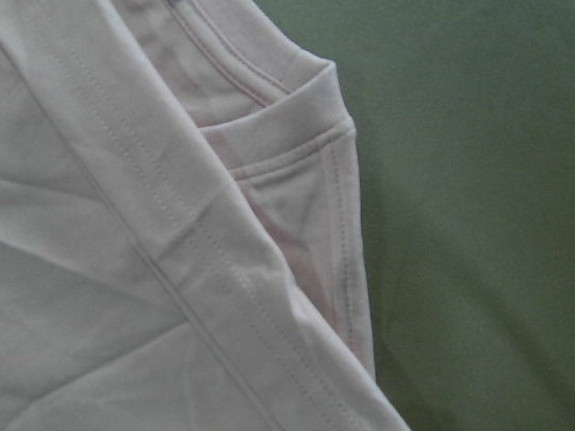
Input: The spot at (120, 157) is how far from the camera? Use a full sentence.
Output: The distance between the camera and the spot at (120, 157) comes out to 160 mm.
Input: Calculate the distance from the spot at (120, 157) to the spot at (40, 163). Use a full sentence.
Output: In the real scene, the spot at (120, 157) and the spot at (40, 163) are separated by 27 mm, point to point.
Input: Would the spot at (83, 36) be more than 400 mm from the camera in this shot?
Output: Nope.
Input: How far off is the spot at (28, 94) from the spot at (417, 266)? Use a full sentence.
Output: The actual distance between the spot at (417, 266) and the spot at (28, 94) is close to 142 mm.
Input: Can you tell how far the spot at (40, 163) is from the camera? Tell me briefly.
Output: The spot at (40, 163) sits 161 mm from the camera.
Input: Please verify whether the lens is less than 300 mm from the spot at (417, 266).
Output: Yep.
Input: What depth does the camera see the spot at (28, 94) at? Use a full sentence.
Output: As far as I can tell, the spot at (28, 94) is 161 mm from the camera.
